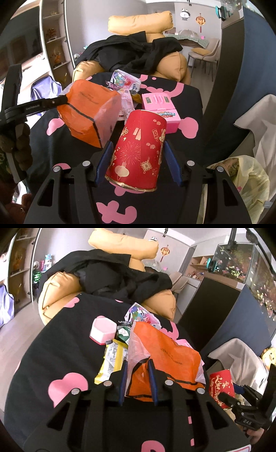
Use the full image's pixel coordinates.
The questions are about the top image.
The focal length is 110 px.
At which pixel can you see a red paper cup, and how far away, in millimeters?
(139, 151), 92 millimeters

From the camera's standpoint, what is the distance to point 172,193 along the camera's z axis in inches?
5.68

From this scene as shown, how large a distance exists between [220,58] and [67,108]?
0.837 meters

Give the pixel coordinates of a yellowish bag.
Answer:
[241, 180]

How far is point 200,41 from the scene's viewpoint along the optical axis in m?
1.460

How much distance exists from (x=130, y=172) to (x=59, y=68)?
1960 mm

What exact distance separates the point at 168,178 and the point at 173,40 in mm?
601

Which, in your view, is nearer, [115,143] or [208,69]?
[115,143]

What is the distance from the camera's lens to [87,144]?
0.221 m

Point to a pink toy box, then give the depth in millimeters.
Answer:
[160,107], 239 millimeters

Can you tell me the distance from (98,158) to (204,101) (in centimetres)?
151.6

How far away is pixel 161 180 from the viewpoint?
165 mm

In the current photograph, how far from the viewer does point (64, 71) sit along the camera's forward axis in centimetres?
141.3

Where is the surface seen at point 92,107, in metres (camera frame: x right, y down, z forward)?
(-0.087, -0.016, 0.188)

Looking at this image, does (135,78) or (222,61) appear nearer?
(135,78)

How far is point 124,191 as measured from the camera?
0.494 feet

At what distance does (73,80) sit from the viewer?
56.7cm

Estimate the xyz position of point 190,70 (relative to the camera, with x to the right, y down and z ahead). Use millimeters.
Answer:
(1141, -1001, 1980)

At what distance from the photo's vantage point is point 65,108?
181 mm

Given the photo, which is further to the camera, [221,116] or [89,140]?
[221,116]

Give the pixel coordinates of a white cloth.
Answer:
[263, 124]
